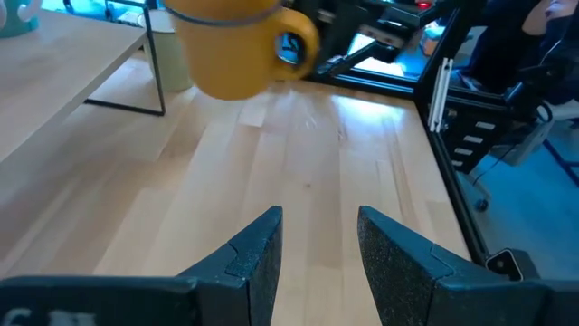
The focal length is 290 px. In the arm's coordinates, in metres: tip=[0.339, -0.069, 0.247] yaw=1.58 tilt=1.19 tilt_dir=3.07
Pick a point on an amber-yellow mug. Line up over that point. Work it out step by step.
Amber-yellow mug: at (230, 31)
Going straight down, the gripper lands: below the image
Error right in the image ≈ -0.060 m
Error up in the image ≈ 0.174 m
Image right, in the arm's axes = (cos(yaw), sin(yaw)) = (cos(1.58), sin(1.58)) = (-0.009, 1.000)
Image up, in the arm's axes = (-sin(yaw), cos(yaw)) = (-1.000, -0.009)
Move = error right · image right + error up · image up = -0.060 · (-0.009, 1.000) + 0.174 · (-1.000, -0.009) = (-0.173, -0.062) m
Goal = tip + move = (0.339, -0.069) + (-0.173, -0.062) = (0.166, -0.131) m
Distance to move = √((-0.173)² + (-0.062)²) = 0.184 m
Lined up before moving (within 0.02 m)? 0.184 ≥ 0.02, so no
